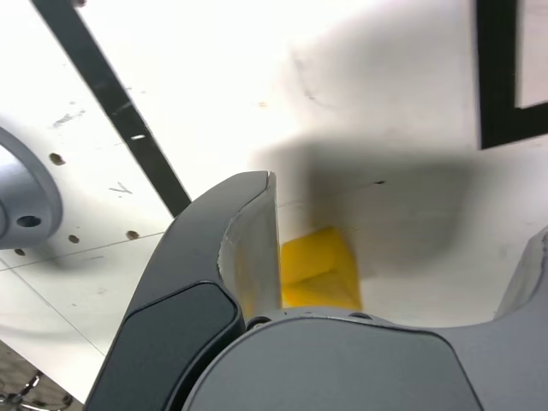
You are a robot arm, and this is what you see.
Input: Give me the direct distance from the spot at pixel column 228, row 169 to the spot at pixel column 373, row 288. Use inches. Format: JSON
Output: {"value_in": 5.4}
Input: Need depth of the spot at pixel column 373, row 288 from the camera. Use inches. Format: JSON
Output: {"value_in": 9.6}
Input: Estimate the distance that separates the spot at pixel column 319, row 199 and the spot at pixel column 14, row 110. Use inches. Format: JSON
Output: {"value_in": 7.5}
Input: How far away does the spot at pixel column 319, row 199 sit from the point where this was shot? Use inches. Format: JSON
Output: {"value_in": 8.1}
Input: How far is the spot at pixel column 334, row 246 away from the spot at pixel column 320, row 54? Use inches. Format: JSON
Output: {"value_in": 4.2}
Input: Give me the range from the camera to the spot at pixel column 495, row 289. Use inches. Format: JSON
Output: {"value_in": 9.1}
